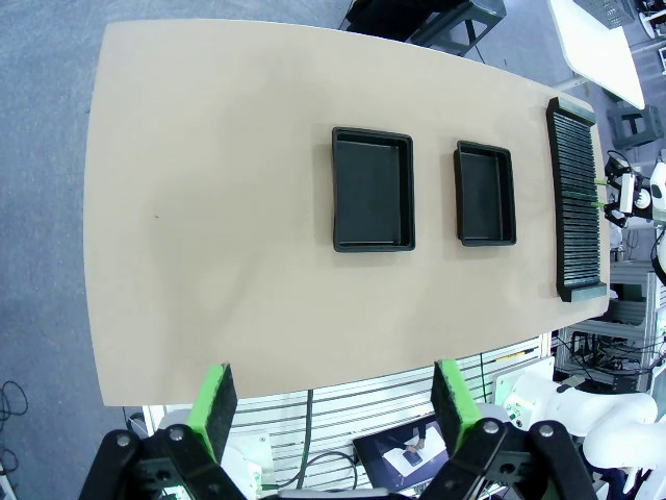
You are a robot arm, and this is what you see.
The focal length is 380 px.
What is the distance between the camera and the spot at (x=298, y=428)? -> The camera sees the spot at (x=298, y=428) at a depth of 0.70m.
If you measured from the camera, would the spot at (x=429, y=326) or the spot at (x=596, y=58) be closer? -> From the camera's viewpoint, the closer of the spot at (x=429, y=326) and the spot at (x=596, y=58) is the spot at (x=429, y=326).
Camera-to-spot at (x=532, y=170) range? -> The spot at (x=532, y=170) lies at roughly 0.73m from the camera.
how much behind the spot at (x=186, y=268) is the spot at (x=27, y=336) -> Along the optical axis, the spot at (x=27, y=336) is offset behind the spot at (x=186, y=268) by 0.59m.
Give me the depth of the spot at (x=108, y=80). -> Relative to the camera, the spot at (x=108, y=80) sits at a depth of 0.45m.
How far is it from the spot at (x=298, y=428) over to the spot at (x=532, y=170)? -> The spot at (x=532, y=170) lies at a distance from the spot at (x=298, y=428) of about 0.74m.
